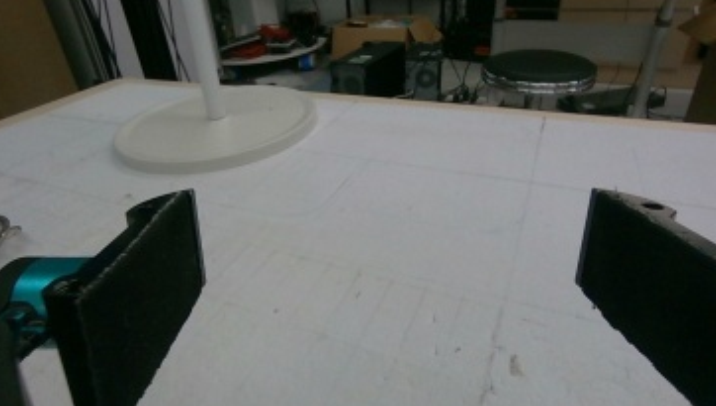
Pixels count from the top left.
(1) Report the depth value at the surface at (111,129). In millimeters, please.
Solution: Somewhere near 474 mm.
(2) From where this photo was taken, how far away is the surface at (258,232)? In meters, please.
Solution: The depth is 0.283 m.
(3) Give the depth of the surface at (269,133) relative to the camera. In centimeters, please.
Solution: Somewhere near 40.1 cm.
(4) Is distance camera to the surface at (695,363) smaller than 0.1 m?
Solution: yep
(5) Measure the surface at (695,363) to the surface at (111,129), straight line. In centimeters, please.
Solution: ~53.5 cm
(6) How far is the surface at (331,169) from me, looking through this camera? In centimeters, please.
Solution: The depth is 35.2 cm.
